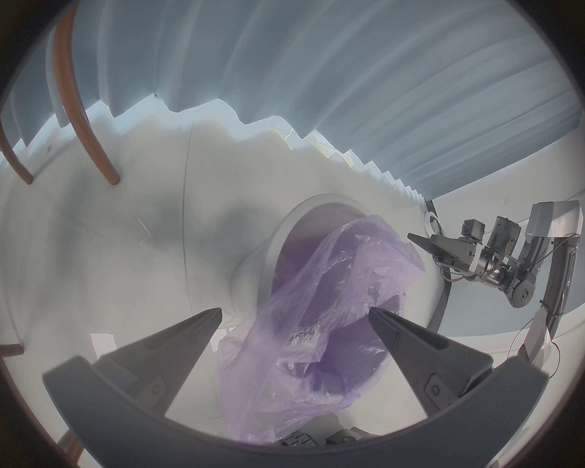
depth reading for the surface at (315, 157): 58.2 cm
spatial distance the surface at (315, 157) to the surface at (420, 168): 80.6 cm
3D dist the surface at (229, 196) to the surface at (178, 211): 12.2 cm
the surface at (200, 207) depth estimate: 31.7 cm
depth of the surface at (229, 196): 36.0 cm
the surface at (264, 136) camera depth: 47.3 cm
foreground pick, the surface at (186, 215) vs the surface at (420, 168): The surface at (186, 215)
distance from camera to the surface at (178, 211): 28.8 cm
